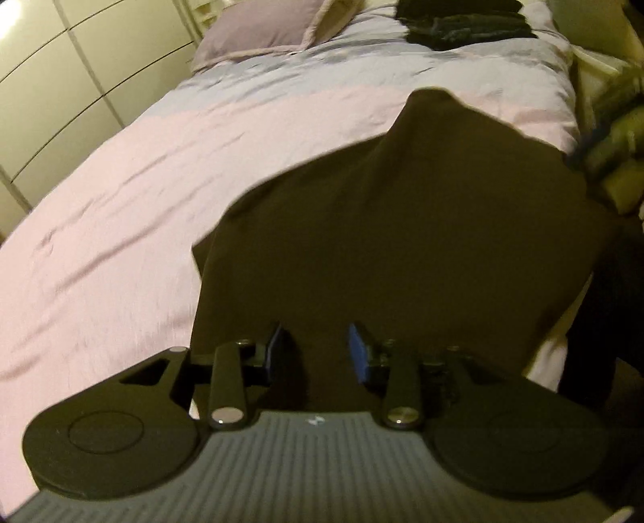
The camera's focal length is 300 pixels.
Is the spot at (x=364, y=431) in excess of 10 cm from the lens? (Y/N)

N.

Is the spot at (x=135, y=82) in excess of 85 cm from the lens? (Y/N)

Y.

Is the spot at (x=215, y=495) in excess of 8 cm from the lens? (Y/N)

N.

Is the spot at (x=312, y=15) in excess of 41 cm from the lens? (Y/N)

Y.

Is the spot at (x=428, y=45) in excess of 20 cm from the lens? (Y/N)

Y.

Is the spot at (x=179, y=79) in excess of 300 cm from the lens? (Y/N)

N.

